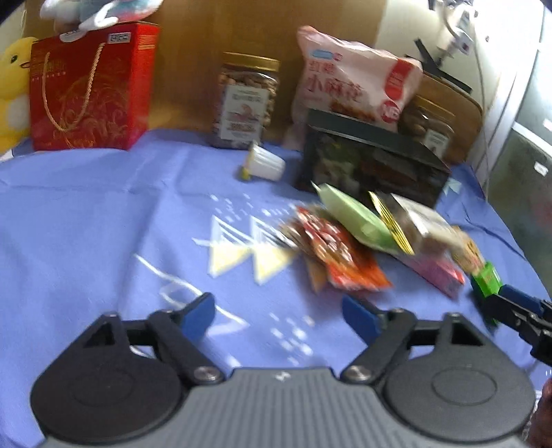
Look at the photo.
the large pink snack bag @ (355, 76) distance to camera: 35.7 centimetres
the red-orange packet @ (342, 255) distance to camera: 20.4 centimetres
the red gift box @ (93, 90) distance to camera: 24.2 centimetres
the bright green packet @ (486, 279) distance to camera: 22.3 centimetres
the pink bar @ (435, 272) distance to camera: 22.6 centimetres
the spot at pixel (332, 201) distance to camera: 23.6 centimetres
